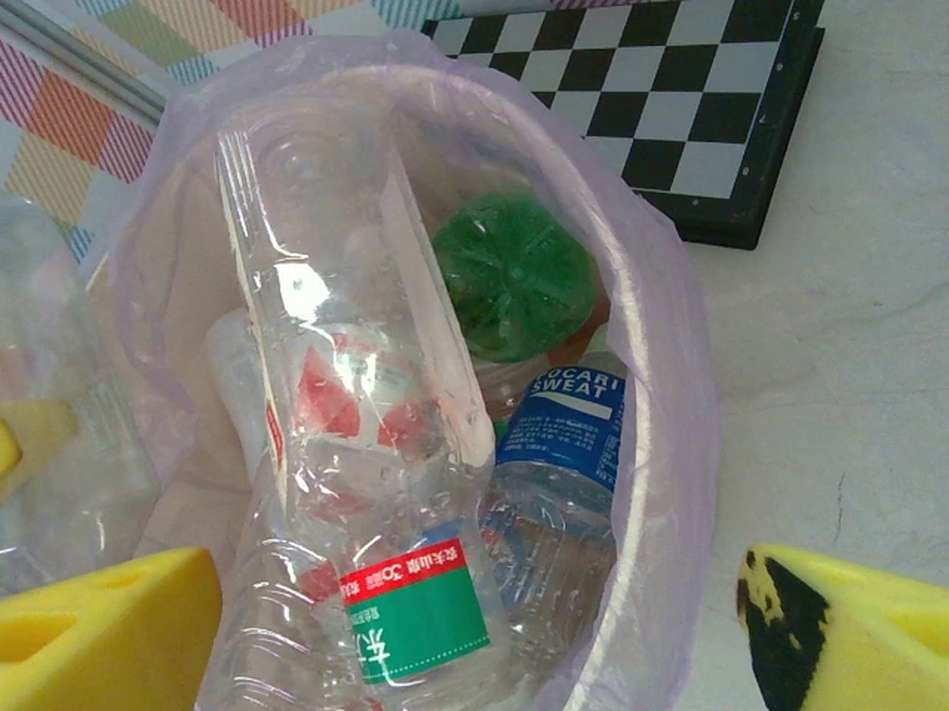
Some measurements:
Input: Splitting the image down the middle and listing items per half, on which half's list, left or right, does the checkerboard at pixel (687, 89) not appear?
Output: Left
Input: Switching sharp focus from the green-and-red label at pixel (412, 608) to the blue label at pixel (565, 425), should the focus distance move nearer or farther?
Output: Farther
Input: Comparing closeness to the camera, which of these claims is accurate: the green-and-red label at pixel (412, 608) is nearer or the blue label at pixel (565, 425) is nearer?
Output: The green-and-red label is nearer
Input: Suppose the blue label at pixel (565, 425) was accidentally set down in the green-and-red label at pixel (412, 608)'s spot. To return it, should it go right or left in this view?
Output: Right
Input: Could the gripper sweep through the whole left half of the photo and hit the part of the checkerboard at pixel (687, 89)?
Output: No
